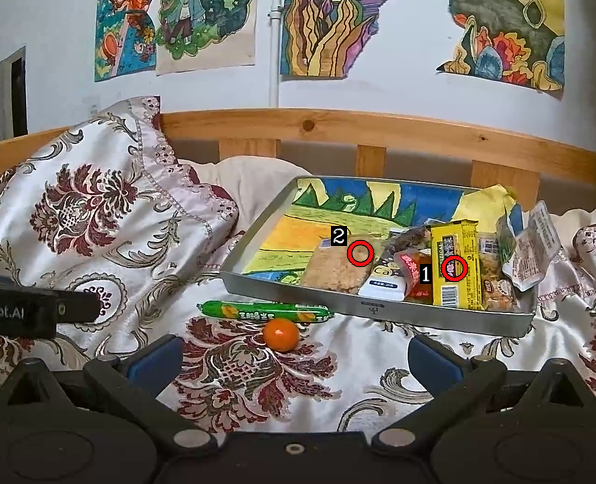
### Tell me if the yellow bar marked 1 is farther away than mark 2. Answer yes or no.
No.

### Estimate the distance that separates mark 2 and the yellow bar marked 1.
11.4 centimetres.

